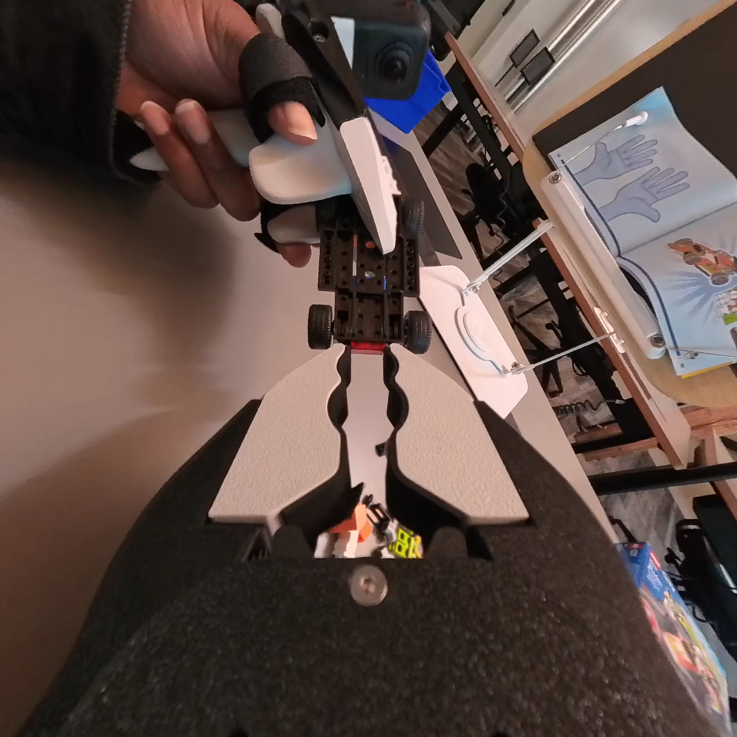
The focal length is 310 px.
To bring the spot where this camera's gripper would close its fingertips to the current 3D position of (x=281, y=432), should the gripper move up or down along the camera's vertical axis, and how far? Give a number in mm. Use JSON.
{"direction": "down", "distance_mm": 26}

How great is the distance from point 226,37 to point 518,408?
45.0 cm

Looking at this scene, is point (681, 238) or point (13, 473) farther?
point (681, 238)

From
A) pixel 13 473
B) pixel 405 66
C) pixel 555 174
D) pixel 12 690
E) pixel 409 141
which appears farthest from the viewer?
pixel 409 141

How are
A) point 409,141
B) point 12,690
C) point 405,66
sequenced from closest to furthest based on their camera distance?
point 12,690 < point 405,66 < point 409,141

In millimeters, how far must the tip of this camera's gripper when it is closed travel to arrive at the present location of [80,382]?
142

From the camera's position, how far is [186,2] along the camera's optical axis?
0.128 metres

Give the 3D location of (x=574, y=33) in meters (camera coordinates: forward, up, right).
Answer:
(3.590, 3.884, 2.386)

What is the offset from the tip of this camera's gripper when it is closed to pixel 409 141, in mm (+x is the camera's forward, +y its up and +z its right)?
(468, 440, 82)

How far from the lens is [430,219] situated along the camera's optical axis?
0.515 m

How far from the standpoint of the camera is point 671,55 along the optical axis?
0.294 meters

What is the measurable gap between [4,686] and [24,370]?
11.8 centimetres

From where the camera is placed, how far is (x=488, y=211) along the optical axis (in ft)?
6.618

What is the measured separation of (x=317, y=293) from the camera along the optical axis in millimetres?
277

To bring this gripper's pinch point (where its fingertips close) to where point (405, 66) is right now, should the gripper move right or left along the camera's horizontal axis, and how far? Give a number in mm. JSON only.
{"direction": "right", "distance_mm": 23}

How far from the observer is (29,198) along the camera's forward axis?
0.169m

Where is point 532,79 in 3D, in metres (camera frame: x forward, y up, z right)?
(3.766, 3.518, 2.003)

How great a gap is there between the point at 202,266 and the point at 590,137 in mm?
393

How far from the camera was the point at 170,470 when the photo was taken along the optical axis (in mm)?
159

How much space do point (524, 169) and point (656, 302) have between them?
0.201 metres

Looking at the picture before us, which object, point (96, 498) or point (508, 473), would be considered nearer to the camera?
point (508, 473)

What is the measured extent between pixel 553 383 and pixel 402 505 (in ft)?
9.399

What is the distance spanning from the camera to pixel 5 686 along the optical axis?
106mm

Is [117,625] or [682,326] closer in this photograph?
[117,625]

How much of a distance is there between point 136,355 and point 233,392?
5.4 cm

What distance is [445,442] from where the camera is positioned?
0.081 metres

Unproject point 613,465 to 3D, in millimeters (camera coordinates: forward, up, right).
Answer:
(2702, -847, 2142)
